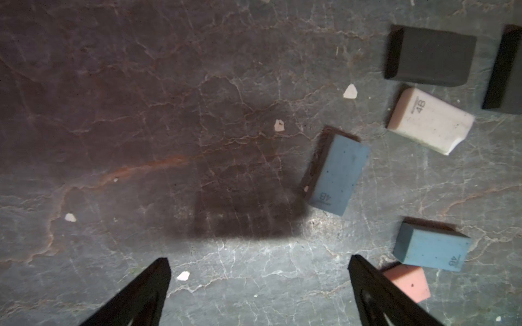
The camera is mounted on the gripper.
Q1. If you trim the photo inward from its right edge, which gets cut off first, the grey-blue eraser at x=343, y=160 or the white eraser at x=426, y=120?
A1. the white eraser

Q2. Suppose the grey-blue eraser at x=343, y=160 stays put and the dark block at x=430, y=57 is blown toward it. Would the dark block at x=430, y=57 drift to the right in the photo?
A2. no

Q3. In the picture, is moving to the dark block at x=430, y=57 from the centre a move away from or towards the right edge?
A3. towards

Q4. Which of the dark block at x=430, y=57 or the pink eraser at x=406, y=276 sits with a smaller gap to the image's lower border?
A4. the pink eraser

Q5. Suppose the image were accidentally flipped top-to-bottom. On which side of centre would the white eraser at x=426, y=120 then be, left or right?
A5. right

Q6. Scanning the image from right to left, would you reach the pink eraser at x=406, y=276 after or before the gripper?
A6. before

